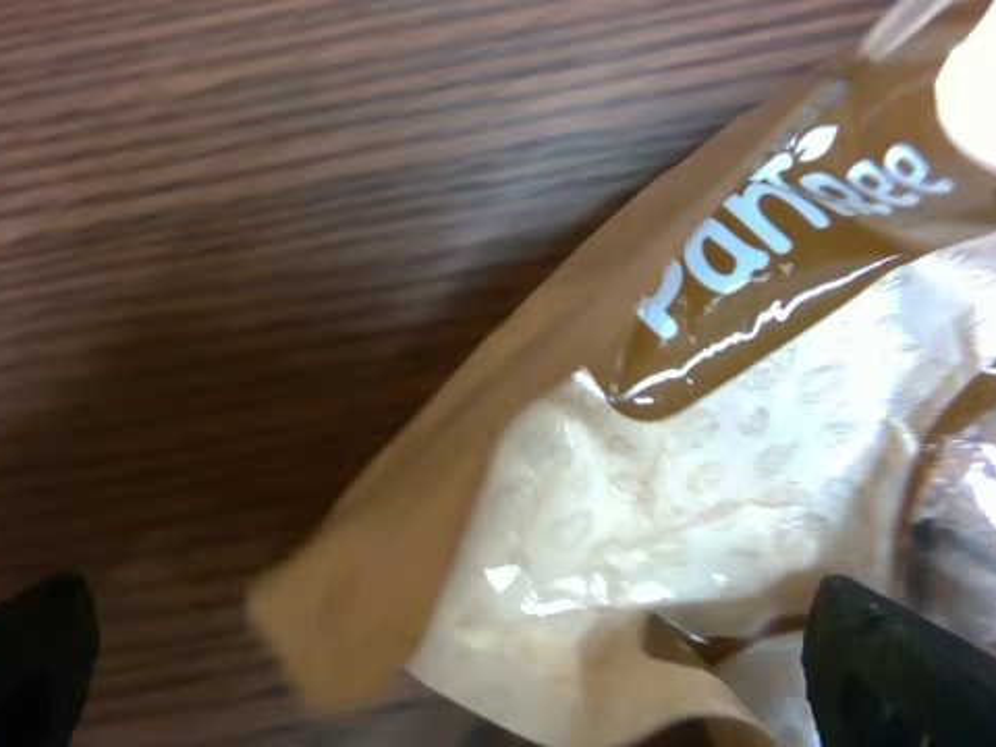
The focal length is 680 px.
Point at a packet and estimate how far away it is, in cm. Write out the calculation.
Location: (652, 463)
Edges: (586, 243), (897, 537)
Span in pixels = √((897 - 586)² + (537 - 243)²) = 428 px
Real span ≈ 6.9 cm
Distance from the camera = focal length × real span / span in pixels = 680 × 6.9 / 428 = 11.0 cm
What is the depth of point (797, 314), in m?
0.105
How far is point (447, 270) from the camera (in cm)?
11.4
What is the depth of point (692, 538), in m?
0.106
